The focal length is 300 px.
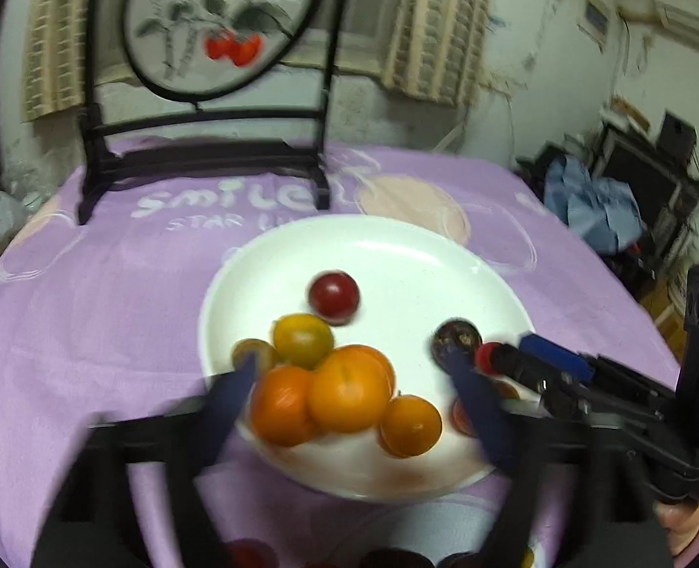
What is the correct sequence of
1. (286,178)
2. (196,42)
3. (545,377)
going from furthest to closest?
1. (286,178)
2. (196,42)
3. (545,377)

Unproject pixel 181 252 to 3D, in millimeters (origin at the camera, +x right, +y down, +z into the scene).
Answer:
(-164, -29, 261)

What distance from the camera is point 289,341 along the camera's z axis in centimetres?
17.5

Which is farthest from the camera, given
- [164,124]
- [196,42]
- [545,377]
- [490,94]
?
[490,94]

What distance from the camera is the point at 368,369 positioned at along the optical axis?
138mm

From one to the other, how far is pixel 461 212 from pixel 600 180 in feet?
3.635

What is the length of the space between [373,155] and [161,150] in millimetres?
345

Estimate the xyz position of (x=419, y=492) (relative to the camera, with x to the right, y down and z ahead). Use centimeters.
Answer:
(3.4, 10.4, 12.1)

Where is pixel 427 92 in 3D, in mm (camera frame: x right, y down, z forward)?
(225, -552, 724)

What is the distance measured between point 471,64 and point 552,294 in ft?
2.689

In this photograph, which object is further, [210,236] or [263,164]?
[263,164]

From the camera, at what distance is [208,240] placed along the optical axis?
0.910 ft

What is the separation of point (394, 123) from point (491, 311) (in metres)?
0.933

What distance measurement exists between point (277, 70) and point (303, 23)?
68.9 cm

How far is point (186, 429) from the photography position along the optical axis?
6.6 centimetres

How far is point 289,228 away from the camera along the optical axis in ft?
0.872

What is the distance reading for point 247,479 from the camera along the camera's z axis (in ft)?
0.460

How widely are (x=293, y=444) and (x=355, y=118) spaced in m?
1.027

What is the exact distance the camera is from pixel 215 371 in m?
0.157

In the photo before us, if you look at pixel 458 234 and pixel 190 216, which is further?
pixel 458 234

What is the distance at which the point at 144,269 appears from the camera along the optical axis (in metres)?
0.237

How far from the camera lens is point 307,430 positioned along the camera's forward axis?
0.448ft

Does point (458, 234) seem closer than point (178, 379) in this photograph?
No
